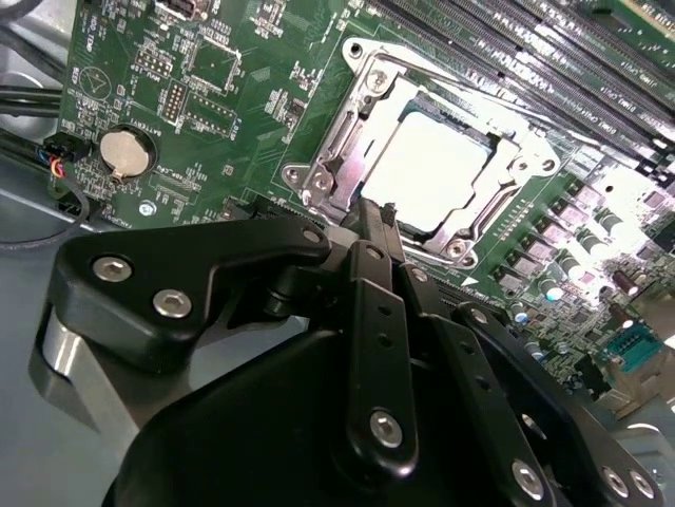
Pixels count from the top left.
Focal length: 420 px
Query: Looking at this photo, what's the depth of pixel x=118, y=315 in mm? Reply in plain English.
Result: Seen from the camera, pixel x=118, y=315 lies at a depth of 66mm.
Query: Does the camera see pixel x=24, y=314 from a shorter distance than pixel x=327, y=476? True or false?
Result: False
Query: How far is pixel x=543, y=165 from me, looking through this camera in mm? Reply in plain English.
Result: Measured from the camera, pixel x=543, y=165 is 178mm away.
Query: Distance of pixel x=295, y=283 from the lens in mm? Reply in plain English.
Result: The range from the camera to pixel x=295, y=283 is 108mm.
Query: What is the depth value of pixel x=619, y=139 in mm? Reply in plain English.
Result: In camera coordinates, pixel x=619, y=139 has a depth of 167mm.
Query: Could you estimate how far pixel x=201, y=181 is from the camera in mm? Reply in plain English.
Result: The image puts pixel x=201, y=181 at a depth of 184mm.
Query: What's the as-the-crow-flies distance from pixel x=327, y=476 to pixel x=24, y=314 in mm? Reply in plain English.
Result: Straight-line distance, pixel x=327, y=476 to pixel x=24, y=314: 137mm.
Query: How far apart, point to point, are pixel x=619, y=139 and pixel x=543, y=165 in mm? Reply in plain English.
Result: The estimated distance from pixel x=543, y=165 to pixel x=619, y=139 is 29mm.
